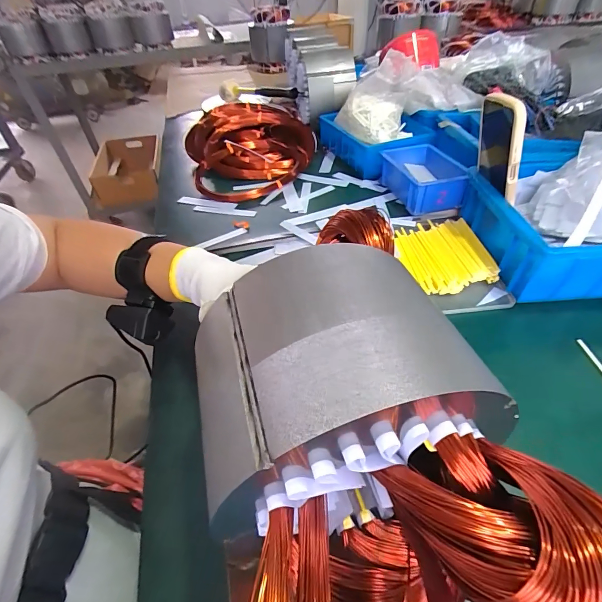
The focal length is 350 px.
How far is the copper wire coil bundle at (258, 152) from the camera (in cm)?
69.4
